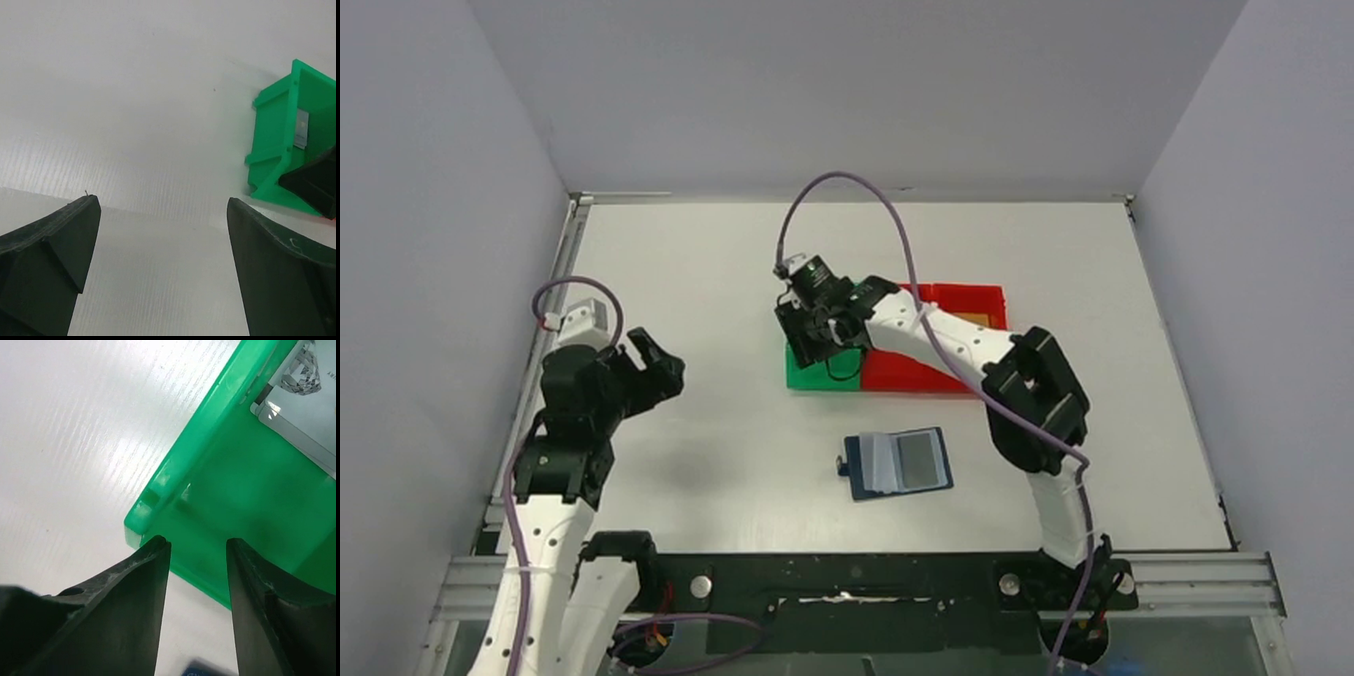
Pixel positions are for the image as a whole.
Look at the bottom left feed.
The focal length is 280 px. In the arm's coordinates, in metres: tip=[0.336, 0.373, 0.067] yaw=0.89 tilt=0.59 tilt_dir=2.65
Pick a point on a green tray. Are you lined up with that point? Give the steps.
Green tray: pixel (259, 515)
Where the gripper would land: (204, 518)
Offset right in the picture ≈ 0.037 m
Offset up in the picture ≈ 0.003 m
Picture right, in the arm's axes = (cos(yaw), sin(yaw)) = (cos(0.89), sin(0.89)) = (0.629, 0.777)
Picture up, in the arm's axes = (-sin(yaw), cos(yaw)) = (-0.777, 0.629)
Move = offset right · picture right + offset up · picture up = 0.037 · (0.629, 0.777) + 0.003 · (-0.777, 0.629) = (0.021, 0.031) m
New position = tip + move = (0.336, 0.373) + (0.021, 0.031) = (0.357, 0.404) m
Length of the move = √(0.021² + 0.031²) = 0.037 m
Lined up (within 0.02 m)? 0.037 ≥ 0.02, so no
